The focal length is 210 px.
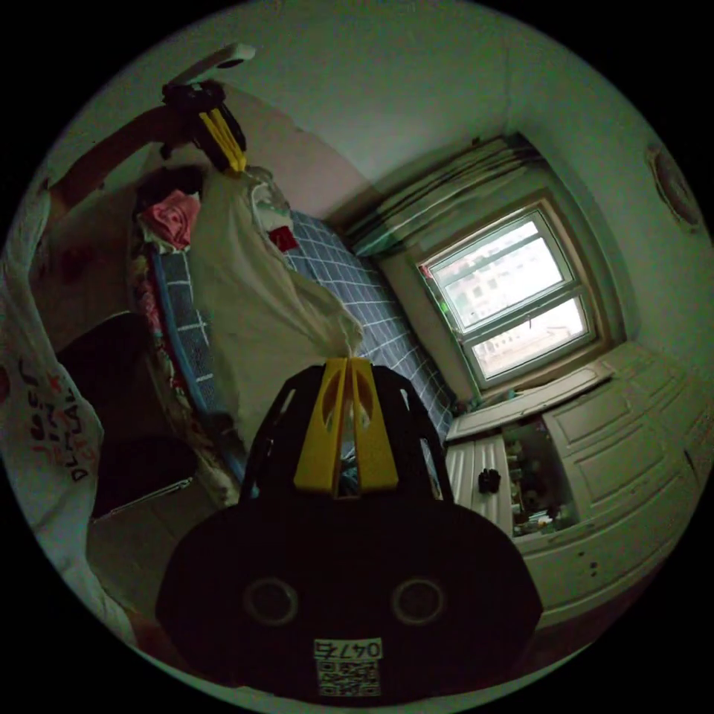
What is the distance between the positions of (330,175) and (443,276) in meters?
1.480

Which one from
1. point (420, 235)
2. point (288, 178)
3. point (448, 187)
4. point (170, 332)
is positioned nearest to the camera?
point (170, 332)

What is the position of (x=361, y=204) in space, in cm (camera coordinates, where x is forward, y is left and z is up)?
(159.7, -3.0, 142.5)

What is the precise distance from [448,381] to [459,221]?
1603 mm

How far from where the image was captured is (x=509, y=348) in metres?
1.877

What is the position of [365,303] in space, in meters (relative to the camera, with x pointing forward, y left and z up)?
(1.566, -0.054, 0.449)

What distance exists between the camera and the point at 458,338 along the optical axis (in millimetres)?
1969

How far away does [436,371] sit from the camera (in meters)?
2.101

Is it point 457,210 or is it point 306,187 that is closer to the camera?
point 306,187

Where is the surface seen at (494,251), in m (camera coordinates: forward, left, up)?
(1.693, -1.380, 1.124)

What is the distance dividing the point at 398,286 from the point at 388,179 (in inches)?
40.55

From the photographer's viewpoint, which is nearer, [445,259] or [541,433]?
[541,433]

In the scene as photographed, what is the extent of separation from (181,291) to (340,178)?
1401mm

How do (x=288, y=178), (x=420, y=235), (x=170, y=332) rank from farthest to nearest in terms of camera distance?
1. (x=420, y=235)
2. (x=288, y=178)
3. (x=170, y=332)

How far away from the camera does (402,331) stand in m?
1.916

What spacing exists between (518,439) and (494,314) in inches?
49.59

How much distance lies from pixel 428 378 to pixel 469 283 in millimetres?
1091

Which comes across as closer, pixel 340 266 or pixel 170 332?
pixel 170 332

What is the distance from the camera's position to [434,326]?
1.979 metres

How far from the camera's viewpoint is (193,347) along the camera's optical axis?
52.2 cm

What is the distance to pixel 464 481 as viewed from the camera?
114.4cm

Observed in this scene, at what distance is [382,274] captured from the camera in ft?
6.729

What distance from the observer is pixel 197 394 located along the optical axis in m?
0.492
